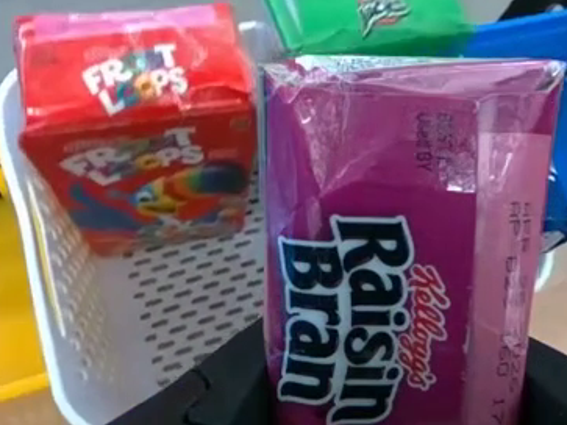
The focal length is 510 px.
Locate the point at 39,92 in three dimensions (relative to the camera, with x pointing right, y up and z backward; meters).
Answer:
(-0.069, 0.034, -0.153)

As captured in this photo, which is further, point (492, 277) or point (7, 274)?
point (7, 274)

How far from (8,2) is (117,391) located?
55.81 inches

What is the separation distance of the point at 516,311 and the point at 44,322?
0.486 ft

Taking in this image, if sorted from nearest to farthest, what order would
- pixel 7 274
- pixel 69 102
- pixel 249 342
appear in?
pixel 249 342, pixel 69 102, pixel 7 274

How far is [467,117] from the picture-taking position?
0.211ft

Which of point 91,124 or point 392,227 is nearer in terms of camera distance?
point 392,227

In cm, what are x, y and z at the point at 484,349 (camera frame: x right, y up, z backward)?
(2.8, -1.9, -6.8)

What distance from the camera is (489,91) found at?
0.212 ft

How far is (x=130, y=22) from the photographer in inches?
6.42

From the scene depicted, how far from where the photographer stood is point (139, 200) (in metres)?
0.21

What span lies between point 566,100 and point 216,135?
0.28 m

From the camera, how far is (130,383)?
0.770 ft

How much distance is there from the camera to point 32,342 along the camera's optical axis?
24.3cm

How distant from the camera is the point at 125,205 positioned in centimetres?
20.7

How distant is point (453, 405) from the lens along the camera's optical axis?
69 millimetres

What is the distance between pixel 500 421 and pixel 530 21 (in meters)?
0.29

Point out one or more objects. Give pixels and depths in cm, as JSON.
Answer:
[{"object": "green packet", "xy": [363, 3], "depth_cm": 18.0}, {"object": "glossy purple Raisin Bran box", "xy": [408, 250], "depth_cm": 6.6}, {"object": "perforated white basket", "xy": [153, 305], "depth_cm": 25.4}]
